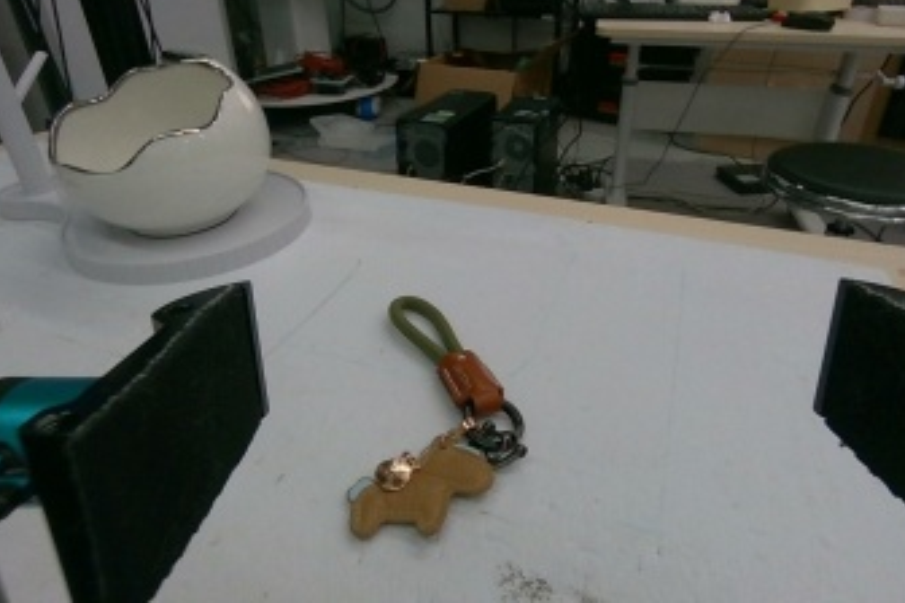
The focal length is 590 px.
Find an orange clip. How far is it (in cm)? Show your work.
Position in the image: (475, 388)
Edge pixels: (450, 395), (492, 371)
Size in pixels = sqrt((492 - 450)^2 + (395 - 371)^2) = 48 px
True size: about 2.3 cm
Distance from the camera = focal length * true size / size in pixels = 590 * 2.3 / 48 = 28.3 cm
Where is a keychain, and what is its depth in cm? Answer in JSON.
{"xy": [402, 496], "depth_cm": 22.6}
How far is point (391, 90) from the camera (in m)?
3.280
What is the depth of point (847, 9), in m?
1.368
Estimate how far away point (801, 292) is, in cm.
35.6
